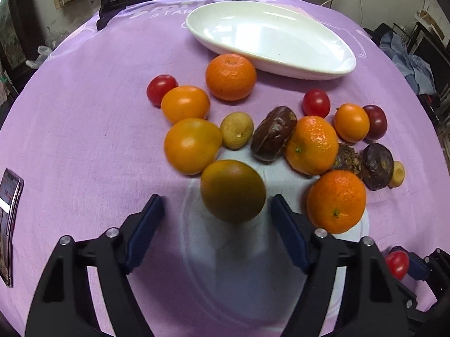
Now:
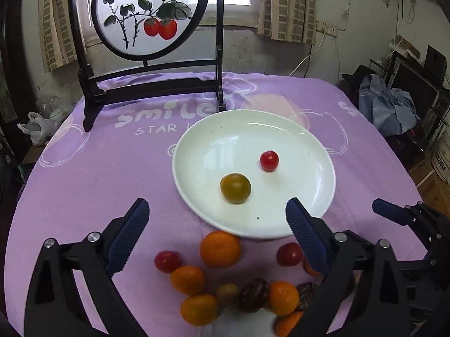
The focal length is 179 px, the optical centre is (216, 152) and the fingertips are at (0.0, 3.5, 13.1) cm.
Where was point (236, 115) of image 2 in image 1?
[253, 5]
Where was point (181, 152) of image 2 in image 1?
[196, 16]
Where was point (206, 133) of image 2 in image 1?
[222, 12]
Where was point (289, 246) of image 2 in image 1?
[313, 91]
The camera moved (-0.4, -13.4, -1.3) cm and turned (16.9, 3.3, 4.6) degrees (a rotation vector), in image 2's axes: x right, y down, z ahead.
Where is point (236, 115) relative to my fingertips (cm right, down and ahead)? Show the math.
Same point in image 1: (253, 5)
Lens distortion: too large to triangulate
Estimated depth ≈ 34.8 cm
Right of the camera ≈ 4.0 cm
Down from the camera ≈ -7.4 cm
From the fingertips = (right, down, depth) - fingertips = (4.0, -7.4, 34.8) - (0.0, 3.5, 13.1) = (4.0, -10.9, 21.7) cm
If I closed now, would that point be between the fingertips? no
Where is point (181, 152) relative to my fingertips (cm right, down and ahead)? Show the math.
Same point in image 1: (196, 16)
Lens distortion: too large to triangulate
Estimated depth ≈ 27.6 cm
Right of the camera = (x - centre x) × depth / focal length = (181 - 216) × 27.6 / 179 = -5.4 cm
Down from the camera = (y - centre y) × depth / focal length = (152 - 152) × 27.6 / 179 = 0.0 cm
From the fingertips = (right, down, depth) - fingertips = (-5.4, 0.0, 27.6) - (0.0, 3.5, 13.1) = (-5.4, -3.5, 14.5) cm
If I closed now, would that point be between the fingertips? no
